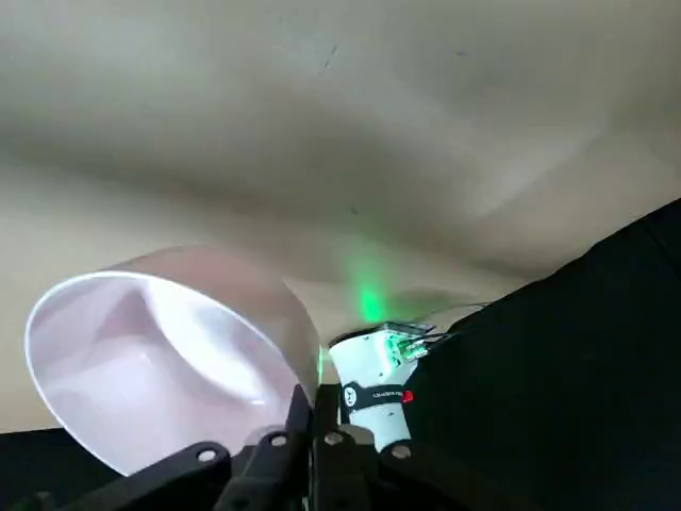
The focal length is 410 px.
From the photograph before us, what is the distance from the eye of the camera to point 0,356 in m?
0.632

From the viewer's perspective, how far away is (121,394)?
0.602 feet

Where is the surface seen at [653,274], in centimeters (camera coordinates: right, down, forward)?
(52.3, 2.8, 68.4)

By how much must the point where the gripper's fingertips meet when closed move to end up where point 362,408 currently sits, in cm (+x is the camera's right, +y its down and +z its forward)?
(4.8, 24.1, 64.9)

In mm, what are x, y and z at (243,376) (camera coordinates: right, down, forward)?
(-50, 61, 209)

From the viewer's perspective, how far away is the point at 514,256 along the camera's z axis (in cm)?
68.0

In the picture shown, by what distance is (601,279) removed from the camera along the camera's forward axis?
73.8 cm

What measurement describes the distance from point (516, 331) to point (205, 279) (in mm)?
827

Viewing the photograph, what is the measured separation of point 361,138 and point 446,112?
81 millimetres

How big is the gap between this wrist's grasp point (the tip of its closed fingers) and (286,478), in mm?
60

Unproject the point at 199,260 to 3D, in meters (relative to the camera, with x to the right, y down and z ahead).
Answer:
(-0.051, 0.001, 0.148)

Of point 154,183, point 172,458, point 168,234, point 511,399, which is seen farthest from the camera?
point 511,399

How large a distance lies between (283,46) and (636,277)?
2.324ft

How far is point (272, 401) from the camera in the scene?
0.668 ft

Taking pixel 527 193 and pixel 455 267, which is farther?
pixel 455 267

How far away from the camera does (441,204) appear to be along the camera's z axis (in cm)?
50.6

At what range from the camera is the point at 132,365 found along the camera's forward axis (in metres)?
0.188

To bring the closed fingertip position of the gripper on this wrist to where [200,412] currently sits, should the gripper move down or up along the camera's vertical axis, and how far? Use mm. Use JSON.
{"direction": "down", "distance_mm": 22}

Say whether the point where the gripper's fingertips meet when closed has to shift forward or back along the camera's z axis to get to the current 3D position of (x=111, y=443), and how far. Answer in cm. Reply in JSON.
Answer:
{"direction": "forward", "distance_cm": 1.9}

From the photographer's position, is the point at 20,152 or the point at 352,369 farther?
the point at 352,369

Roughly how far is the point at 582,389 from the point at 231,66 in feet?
2.581

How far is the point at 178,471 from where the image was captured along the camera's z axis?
95 millimetres

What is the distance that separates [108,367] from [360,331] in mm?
710

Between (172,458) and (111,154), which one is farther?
(111,154)

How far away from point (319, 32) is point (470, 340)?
0.773m

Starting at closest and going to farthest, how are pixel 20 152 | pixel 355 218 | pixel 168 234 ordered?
1. pixel 20 152
2. pixel 168 234
3. pixel 355 218

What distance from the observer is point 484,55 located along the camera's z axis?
1.079 feet
